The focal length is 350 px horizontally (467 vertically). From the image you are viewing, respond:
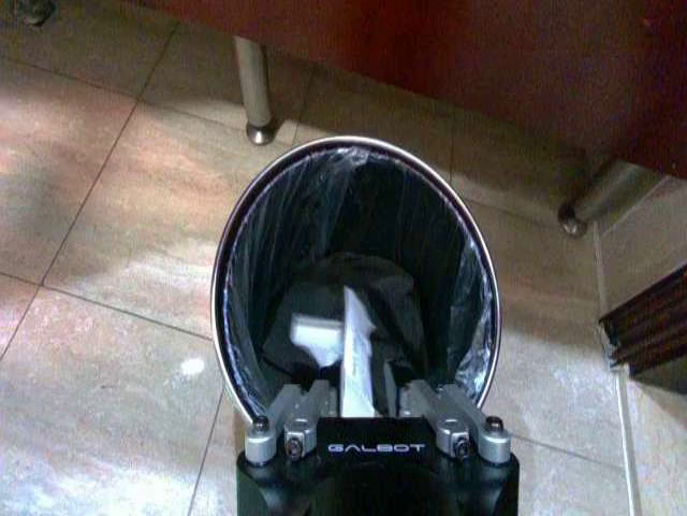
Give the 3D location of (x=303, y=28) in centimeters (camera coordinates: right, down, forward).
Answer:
(-5.2, -21.9, 43.0)

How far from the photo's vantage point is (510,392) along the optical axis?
553 mm

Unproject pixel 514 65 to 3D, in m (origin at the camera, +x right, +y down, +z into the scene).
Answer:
(0.195, -0.173, 0.402)

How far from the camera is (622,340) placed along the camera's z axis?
561 millimetres

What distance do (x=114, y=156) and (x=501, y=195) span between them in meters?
0.712

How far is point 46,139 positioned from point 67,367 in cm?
31.8

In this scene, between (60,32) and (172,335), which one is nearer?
(172,335)

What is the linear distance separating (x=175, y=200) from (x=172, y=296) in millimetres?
132

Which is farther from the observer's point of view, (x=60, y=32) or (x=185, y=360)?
(x=60, y=32)

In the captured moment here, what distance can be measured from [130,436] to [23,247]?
0.946ft

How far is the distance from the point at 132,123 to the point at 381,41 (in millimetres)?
480

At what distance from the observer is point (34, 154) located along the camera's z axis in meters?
0.591

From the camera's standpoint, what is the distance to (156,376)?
0.501 m

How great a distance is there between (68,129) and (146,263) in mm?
255

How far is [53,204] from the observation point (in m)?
0.565

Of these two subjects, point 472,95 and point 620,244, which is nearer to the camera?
point 472,95

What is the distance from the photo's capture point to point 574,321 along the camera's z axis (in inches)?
23.93

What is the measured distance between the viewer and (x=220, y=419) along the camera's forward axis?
1.622 feet

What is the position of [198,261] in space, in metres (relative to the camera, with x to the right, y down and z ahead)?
(-0.238, -0.005, 0.565)

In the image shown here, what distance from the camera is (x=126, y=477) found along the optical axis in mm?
458

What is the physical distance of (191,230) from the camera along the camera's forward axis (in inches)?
22.88
